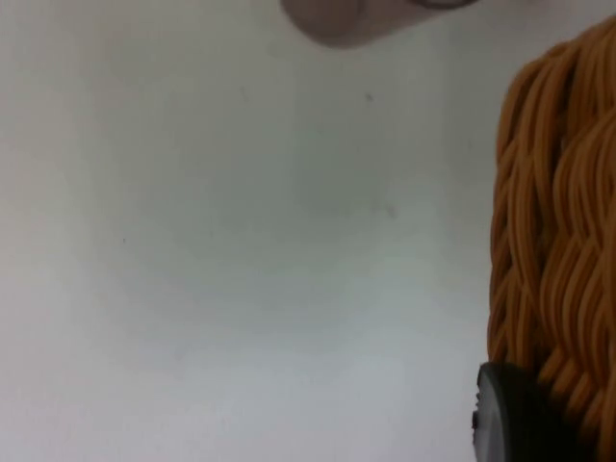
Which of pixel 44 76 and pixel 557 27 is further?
pixel 557 27

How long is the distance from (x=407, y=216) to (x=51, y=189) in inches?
6.96

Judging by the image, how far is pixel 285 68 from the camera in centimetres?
28.8

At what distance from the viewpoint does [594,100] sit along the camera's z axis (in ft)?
0.30

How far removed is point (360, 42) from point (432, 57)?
1.70 inches

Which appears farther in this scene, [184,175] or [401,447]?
[401,447]

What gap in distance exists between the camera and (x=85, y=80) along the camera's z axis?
256mm

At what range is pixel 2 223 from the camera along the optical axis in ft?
0.82

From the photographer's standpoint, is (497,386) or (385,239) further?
(385,239)

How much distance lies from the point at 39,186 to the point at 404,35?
0.19 meters

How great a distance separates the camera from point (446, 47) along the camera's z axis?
12.57 inches

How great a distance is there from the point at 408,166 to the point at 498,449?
9.14 inches

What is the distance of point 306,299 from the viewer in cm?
30.4

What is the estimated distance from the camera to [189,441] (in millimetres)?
288

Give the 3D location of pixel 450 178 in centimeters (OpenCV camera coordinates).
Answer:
(7.7, -3.5, 32.8)

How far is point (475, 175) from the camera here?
0.33 m

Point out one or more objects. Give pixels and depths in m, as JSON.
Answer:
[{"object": "basket", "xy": [558, 242], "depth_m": 0.094}]

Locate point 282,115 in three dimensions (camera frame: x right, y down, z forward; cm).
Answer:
(-1.4, -6.2, 29.0)
